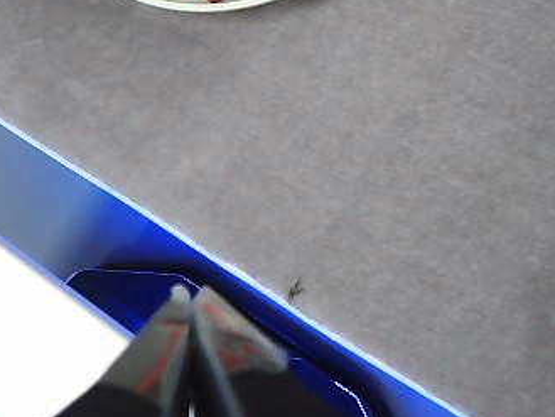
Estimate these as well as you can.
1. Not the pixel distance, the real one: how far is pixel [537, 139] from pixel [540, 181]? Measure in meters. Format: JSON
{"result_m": 0.018}
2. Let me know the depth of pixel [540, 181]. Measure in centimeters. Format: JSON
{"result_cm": 32.7}
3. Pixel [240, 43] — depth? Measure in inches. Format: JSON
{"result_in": 14.3}
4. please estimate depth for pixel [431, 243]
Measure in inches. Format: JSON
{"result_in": 13.0}
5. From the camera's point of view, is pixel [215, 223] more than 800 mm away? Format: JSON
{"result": false}
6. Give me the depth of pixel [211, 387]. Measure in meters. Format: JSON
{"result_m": 0.104}
